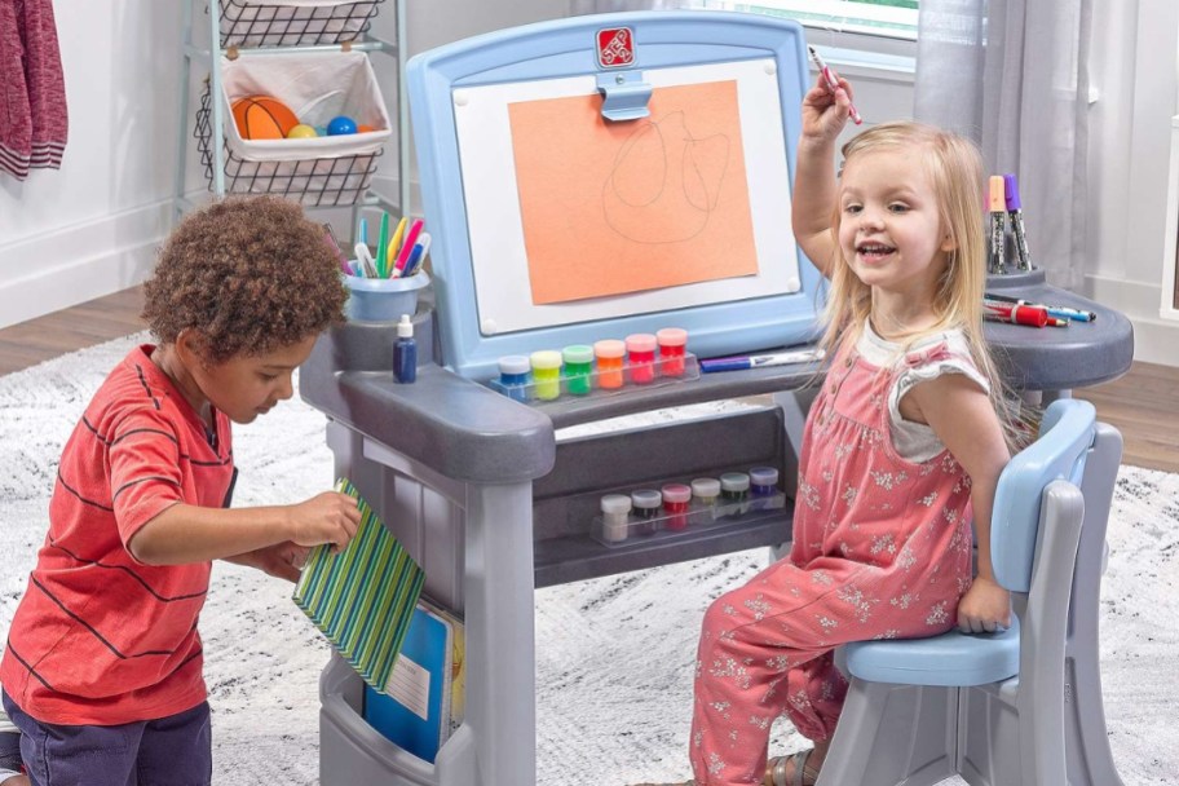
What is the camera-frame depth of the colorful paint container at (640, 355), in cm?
388.0
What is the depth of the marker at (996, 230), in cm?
399.9
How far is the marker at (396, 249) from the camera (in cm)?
383.8
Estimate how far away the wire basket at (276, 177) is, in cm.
677.1
